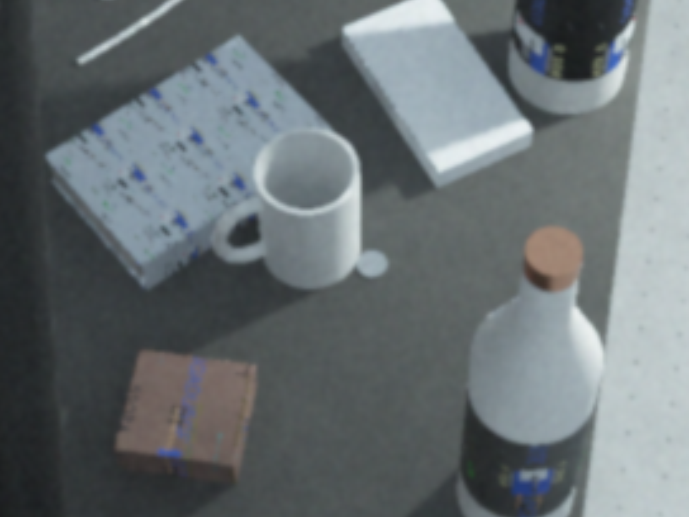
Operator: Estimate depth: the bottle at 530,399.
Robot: 1.00 metres.
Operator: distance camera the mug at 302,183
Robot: Its depth is about 1.28 metres.
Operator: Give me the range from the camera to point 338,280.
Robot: The camera is 1.27 metres from point 338,280.
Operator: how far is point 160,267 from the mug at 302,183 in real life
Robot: Roughly 0.12 metres in a straight line.
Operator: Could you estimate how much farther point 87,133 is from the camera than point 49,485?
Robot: by 0.43 metres
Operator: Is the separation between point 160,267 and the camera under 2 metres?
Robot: yes
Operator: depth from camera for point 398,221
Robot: Roughly 1.30 metres.
